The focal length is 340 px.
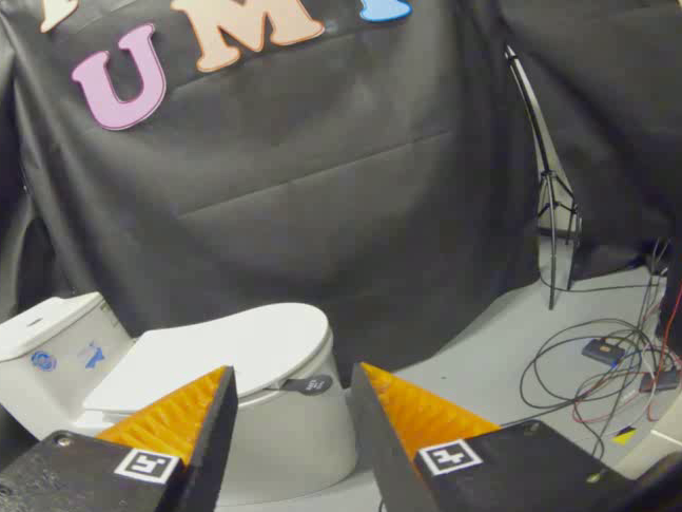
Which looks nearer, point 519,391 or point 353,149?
point 519,391

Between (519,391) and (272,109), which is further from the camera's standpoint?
(272,109)

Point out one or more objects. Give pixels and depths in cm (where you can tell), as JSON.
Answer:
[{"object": "toilet lid", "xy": [219, 354]}, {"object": "pale floor", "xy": [488, 359]}, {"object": "tank", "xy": [45, 348], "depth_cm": 30.3}, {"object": "thin stand", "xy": [551, 201], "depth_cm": 66.8}]

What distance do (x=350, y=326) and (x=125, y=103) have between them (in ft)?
2.952

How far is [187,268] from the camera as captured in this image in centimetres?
79.2

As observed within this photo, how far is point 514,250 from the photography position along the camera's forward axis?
0.884m

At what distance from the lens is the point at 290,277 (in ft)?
2.687

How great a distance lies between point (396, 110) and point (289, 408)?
0.745 metres

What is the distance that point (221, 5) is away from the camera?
2.009ft

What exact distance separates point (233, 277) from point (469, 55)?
3.062 ft

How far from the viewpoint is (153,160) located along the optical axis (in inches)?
28.24

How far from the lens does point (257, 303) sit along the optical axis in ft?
2.719

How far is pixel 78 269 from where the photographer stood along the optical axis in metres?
0.678

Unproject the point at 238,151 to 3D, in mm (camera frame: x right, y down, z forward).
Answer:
(-238, -280, 737)

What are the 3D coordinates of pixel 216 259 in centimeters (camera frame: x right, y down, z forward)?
(-30.2, 1.3, 79.2)

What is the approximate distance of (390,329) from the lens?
0.868 m

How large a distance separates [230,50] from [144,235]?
59.1cm

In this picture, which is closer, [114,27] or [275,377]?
[275,377]
